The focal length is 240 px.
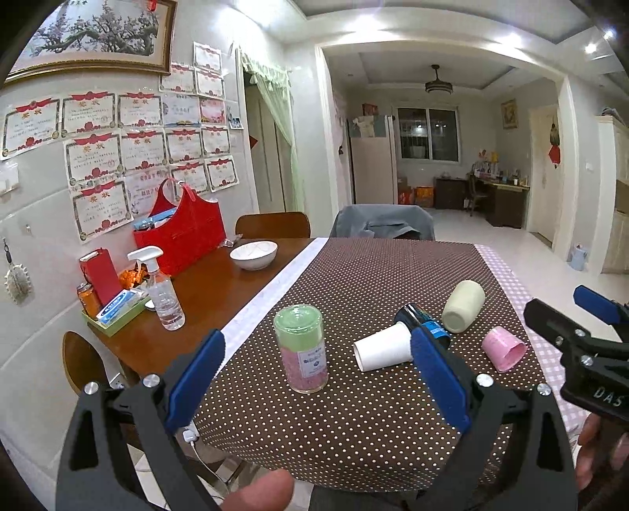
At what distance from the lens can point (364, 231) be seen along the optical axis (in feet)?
3.814

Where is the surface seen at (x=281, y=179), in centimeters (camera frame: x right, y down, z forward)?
(-37.8, -90.2, 248.6)

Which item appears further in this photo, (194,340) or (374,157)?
(374,157)

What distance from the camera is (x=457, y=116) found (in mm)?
3729

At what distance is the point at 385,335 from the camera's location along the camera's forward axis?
36.9 cm

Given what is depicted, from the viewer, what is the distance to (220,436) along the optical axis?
11.03 inches

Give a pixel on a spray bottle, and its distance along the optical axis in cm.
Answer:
(163,291), 49.8 cm

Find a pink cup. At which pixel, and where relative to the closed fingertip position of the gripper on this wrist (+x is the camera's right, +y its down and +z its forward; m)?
[503, 348], offset (0.312, 0.107, 0.166)

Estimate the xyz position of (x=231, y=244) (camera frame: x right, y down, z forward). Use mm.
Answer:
(-394, -87, 1072)

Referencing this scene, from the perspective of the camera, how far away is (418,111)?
398.7cm

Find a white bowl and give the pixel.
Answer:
[253,254]

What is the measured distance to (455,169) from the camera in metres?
4.249

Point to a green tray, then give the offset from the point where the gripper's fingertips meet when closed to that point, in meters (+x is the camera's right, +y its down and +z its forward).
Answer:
(126, 319), offset (-0.566, 0.133, 0.415)

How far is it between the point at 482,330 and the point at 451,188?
4677 mm

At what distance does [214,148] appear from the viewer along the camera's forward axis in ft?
4.127

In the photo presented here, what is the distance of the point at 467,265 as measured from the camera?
67.6cm

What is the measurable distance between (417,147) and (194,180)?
184.87 inches

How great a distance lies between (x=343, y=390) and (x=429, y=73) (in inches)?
186.31

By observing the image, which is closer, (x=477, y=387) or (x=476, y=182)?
(x=477, y=387)

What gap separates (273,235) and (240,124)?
0.937m

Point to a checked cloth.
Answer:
[550,353]

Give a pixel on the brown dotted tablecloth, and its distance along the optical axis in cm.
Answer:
(354, 412), 30.1 cm
